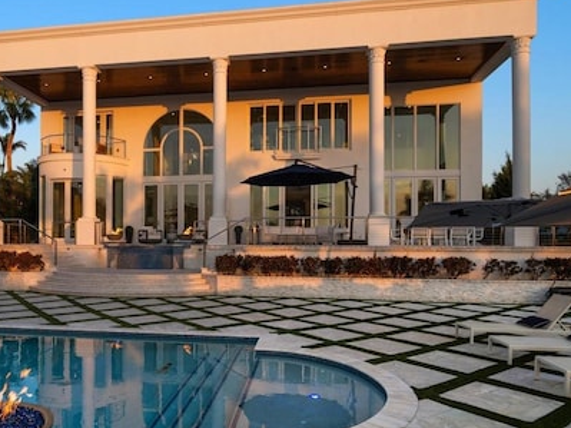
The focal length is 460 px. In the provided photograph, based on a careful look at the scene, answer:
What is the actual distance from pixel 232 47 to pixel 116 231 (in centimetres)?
854

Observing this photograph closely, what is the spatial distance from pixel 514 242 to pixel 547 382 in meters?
8.89

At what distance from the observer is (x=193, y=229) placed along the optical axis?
55.9 ft

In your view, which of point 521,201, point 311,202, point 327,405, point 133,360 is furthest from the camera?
point 311,202

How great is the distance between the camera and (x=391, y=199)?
1878 cm

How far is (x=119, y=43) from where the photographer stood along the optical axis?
15134 millimetres

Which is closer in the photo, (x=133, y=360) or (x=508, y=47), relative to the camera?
(x=133, y=360)

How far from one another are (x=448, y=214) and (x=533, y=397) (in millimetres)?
5777

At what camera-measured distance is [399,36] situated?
47.9 ft

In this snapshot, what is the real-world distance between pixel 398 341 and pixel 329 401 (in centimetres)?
270

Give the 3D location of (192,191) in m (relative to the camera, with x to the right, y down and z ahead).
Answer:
(-3.98, -0.96, 19.01)

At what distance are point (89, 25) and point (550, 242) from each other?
15908 mm

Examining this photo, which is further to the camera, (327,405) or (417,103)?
(417,103)

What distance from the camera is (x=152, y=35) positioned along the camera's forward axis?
15.1m

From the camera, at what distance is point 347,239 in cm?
1514

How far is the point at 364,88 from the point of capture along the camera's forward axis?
748 inches

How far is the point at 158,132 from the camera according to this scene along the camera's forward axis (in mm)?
19290

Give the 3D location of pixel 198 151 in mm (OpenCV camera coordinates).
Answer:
(-3750, -2658, 19156)

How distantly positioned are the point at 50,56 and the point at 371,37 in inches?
421

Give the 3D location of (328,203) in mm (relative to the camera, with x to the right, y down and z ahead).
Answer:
(1626, -372, 18651)

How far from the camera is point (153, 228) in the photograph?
18002mm

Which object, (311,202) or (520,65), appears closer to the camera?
(520,65)

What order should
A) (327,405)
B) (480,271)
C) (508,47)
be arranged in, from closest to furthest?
(327,405), (480,271), (508,47)
